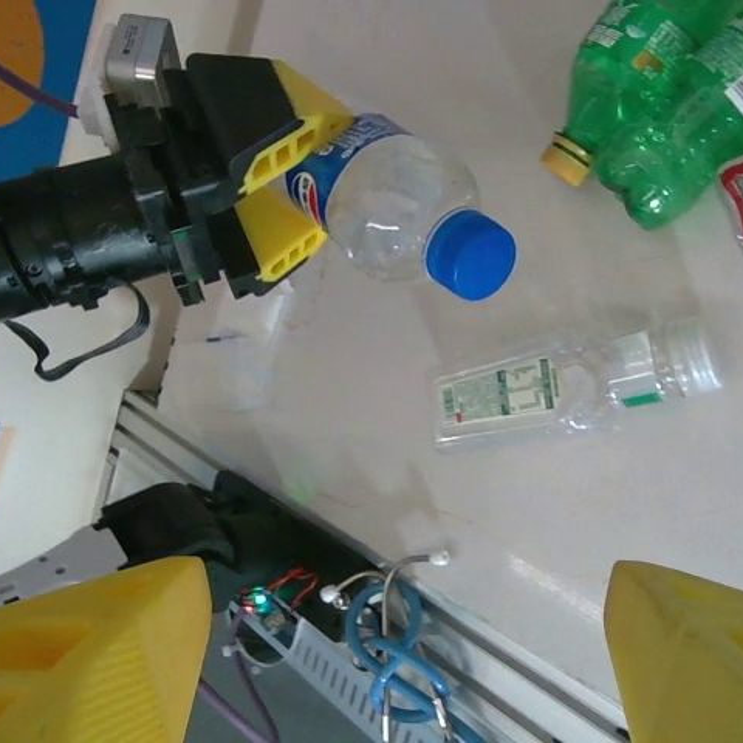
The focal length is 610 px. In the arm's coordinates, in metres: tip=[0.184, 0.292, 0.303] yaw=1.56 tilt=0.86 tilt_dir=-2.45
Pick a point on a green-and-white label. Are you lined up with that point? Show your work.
Green-and-white label: pixel (508, 395)
Where the gripper would land, going straight down: (733, 502)
Error right in the picture ≈ -0.101 m
Error up in the picture ≈ 0.058 m
Picture right, in the arm's axes = (cos(yaw), sin(yaw)) = (cos(1.56), sin(1.56)) = (0.011, 1.000)
Picture up, in the arm's axes = (-sin(yaw), cos(yaw)) = (-1.000, 0.011)
Move = error right · picture right + error up · picture up = -0.101 · (0.011, 1.000) + 0.058 · (-1.000, 0.011) = (-0.059, -0.100) m
Target = tip + move = (0.184, 0.292) + (-0.059, -0.100) = (0.125, 0.192) m
Length of the move = √((-0.059)² + (-0.100)²) = 0.116 m
Lined up (within 0.02 m)? 0.116 ≥ 0.02, so no
